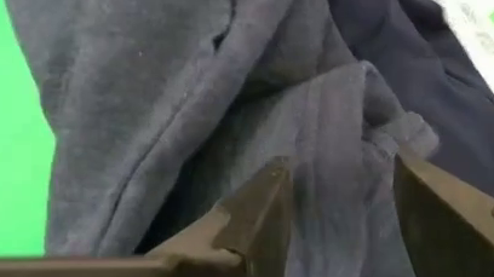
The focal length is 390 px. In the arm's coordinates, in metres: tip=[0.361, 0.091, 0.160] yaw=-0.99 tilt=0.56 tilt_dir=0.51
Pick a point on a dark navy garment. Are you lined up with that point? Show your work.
Dark navy garment: at (390, 22)
Going straight down, the gripper lands at: (308, 184)
Offset right in the image ≈ 0.032 m
Offset up in the image ≈ 0.072 m
Image right, in the arm's axes = (cos(yaw), sin(yaw)) = (cos(-0.99), sin(-0.99)) = (0.549, -0.836)
Image up, in the arm's axes = (-sin(yaw), cos(yaw)) = (0.836, 0.549)
Move = offset right × image right + offset up × image up = 0.032 × (0.549, -0.836) + 0.072 × (0.836, 0.549) = (0.078, 0.013) m
New position = tip + move = (0.361, 0.091) + (0.078, 0.013) = (0.439, 0.104) m
Distance to move = √(0.078² + 0.013²) = 0.079 m
Lined up (within 0.02 m)? 0.079 ≥ 0.02, so no
